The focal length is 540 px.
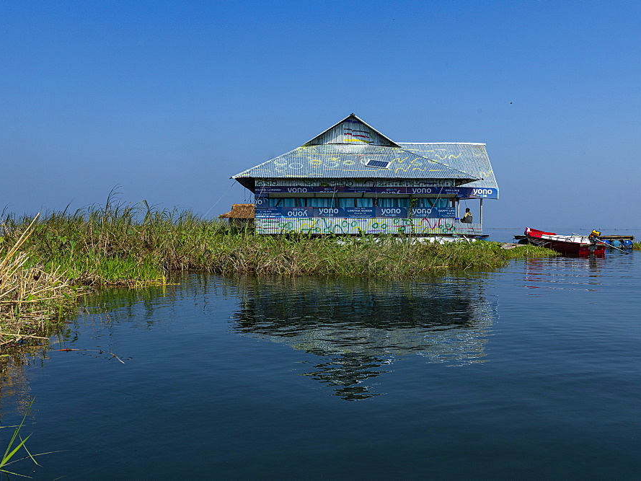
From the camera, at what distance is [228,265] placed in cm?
2090

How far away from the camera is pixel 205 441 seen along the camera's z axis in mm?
5120

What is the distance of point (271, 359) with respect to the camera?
8.24 meters

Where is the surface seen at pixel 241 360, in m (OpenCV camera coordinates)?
(-1.20, 1.82, 8.25)

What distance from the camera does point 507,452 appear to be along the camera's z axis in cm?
483

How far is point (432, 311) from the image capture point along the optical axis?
41.8 ft

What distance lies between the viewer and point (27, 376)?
720 centimetres

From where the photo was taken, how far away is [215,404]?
615cm

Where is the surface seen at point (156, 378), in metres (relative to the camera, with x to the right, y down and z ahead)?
(-2.18, 1.83, 7.23)

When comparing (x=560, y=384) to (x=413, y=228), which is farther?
(x=413, y=228)

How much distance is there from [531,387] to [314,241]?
50.4 ft

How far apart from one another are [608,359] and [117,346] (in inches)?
310

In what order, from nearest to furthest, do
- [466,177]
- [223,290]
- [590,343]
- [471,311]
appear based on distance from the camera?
[590,343], [471,311], [223,290], [466,177]

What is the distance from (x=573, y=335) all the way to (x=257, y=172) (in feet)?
77.4

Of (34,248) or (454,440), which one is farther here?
(34,248)

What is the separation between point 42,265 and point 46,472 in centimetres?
839

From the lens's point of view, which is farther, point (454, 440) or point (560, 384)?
point (560, 384)

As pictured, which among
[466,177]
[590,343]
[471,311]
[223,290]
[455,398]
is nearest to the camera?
[455,398]

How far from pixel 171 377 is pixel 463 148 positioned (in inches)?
1384

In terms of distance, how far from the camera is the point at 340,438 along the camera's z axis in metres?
5.18

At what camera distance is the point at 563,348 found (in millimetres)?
8958

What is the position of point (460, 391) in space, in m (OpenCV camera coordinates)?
(1.71, 1.85, 6.54)

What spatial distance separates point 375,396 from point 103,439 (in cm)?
297
